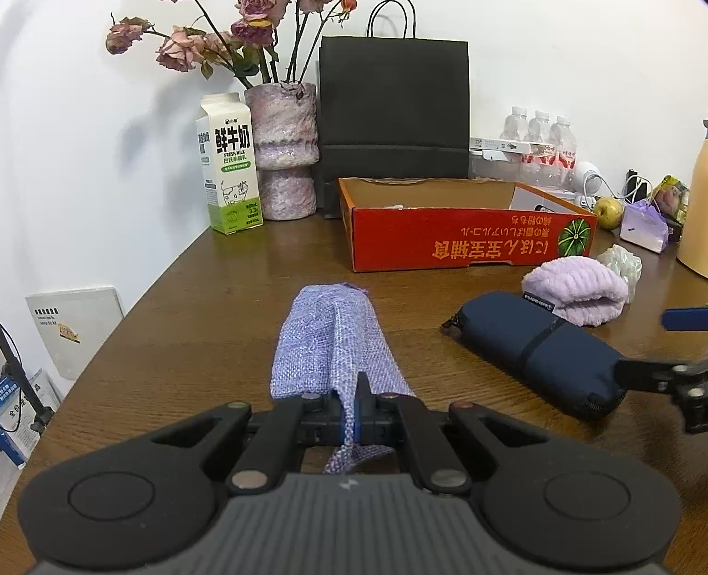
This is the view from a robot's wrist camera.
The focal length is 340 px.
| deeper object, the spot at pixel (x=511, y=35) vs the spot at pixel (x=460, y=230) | spot at pixel (x=511, y=35) |
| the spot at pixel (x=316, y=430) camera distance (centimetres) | 9.6 |
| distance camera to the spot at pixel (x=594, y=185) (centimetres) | 61.8 |
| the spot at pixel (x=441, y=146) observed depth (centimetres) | 53.6 |
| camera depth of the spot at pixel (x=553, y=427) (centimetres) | 16.8 |
